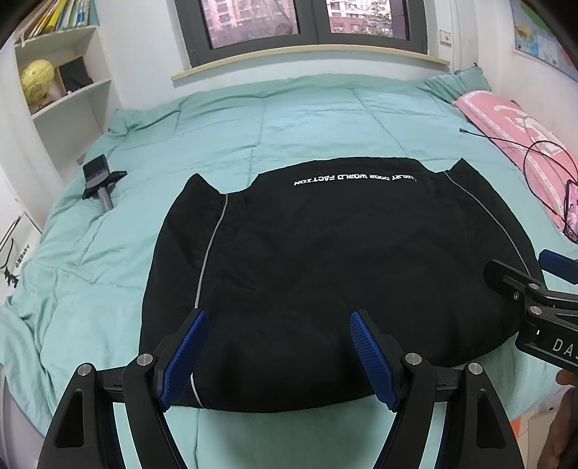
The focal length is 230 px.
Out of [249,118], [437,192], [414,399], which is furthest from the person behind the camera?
[249,118]

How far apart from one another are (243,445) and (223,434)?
0.074ft

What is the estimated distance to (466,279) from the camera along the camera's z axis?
170 mm

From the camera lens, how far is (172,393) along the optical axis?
0.186 feet

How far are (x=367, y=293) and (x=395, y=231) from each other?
0.071m

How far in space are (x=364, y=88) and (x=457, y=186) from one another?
2.670 feet

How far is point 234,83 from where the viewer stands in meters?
0.874

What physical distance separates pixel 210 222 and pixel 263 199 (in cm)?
6.7

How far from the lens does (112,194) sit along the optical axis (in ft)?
1.715

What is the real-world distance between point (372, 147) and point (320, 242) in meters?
0.425

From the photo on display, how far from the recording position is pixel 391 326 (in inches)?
5.76

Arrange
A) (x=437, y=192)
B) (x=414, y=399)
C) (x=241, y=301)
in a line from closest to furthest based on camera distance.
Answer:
(x=414, y=399), (x=241, y=301), (x=437, y=192)

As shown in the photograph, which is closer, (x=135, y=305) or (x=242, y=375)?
(x=242, y=375)

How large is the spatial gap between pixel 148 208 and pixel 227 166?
20.0 centimetres

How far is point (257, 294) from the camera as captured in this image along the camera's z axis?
181 millimetres

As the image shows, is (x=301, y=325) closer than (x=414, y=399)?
No

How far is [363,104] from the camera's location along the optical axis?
76.0cm

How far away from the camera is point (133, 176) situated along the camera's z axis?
56.9cm

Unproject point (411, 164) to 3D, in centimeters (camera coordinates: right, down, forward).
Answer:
(18.1, -10.7, 30.1)

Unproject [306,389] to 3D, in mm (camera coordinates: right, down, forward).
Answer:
(13, 104, 132)

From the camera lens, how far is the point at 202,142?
2.083 ft

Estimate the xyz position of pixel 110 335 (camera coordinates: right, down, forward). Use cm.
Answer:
(-24.8, 13.7, 22.8)

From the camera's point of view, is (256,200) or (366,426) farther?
(256,200)
